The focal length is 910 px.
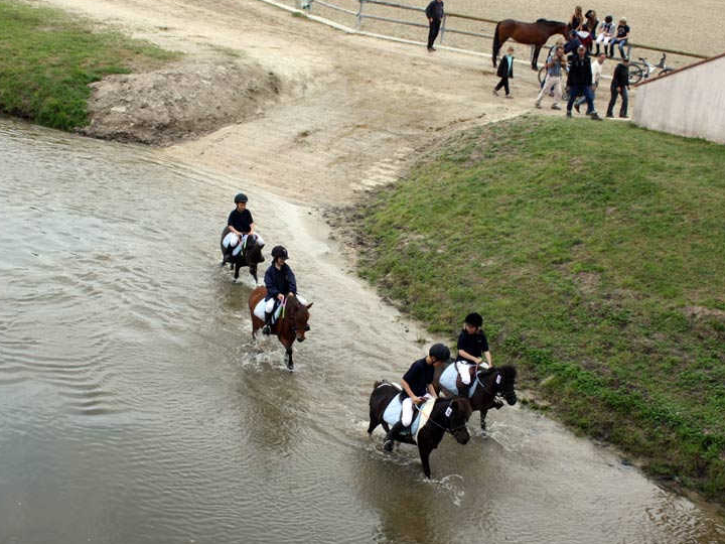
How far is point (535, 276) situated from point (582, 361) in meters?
2.65

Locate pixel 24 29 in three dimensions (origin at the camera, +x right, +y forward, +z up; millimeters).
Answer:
(-10922, 29357, 7820)

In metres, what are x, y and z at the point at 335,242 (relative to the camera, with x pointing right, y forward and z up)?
(-0.58, 19.77, 0.64)

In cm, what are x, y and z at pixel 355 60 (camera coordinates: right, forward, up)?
(-23, 3136, 725)

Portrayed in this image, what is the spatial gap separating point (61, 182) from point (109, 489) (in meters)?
12.0

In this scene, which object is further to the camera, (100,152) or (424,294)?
(100,152)

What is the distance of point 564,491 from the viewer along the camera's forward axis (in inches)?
465

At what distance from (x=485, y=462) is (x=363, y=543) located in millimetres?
2589

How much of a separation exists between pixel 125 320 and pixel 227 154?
10332 mm

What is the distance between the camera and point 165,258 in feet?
57.3

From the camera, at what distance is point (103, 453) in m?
11.2

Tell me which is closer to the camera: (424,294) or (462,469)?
(462,469)

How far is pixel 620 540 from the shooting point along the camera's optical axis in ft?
35.9

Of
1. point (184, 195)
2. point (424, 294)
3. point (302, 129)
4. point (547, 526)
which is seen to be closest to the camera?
point (547, 526)

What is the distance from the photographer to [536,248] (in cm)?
1747

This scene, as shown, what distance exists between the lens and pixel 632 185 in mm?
18571

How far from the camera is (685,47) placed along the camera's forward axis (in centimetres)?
3790

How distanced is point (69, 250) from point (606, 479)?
10.7m

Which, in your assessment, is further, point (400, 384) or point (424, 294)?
point (424, 294)

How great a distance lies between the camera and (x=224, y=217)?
20.1m

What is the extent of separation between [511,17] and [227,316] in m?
28.9

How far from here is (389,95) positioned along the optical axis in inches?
1116

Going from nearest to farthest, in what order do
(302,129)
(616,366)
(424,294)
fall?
(616,366)
(424,294)
(302,129)
